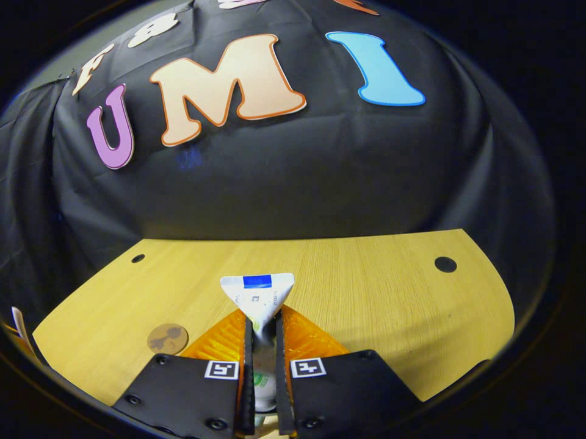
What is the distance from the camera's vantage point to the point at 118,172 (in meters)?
0.420

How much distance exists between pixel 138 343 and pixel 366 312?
0.401m

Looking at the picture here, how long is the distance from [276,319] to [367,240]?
0.392 meters

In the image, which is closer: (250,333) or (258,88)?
(250,333)

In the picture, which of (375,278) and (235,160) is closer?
(375,278)

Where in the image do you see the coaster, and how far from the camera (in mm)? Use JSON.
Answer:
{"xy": [168, 338], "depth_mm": 221}

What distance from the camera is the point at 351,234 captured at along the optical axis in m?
0.490

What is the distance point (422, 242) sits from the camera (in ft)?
1.308

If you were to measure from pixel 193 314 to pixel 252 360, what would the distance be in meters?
0.291

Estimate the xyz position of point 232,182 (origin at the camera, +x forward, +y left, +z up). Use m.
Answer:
(0.443, 0.141, 0.101)

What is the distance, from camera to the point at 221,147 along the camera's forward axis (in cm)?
39.9

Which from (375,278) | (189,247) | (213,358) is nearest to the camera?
(213,358)

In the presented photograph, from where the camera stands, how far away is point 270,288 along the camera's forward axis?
4.81 inches

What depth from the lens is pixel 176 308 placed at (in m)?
0.294

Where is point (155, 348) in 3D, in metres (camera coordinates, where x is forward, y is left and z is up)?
(0.195, 0.218, -0.248)

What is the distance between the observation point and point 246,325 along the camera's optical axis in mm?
101

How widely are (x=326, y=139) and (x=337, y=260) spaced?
29.4 cm

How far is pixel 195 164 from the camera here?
41.6cm
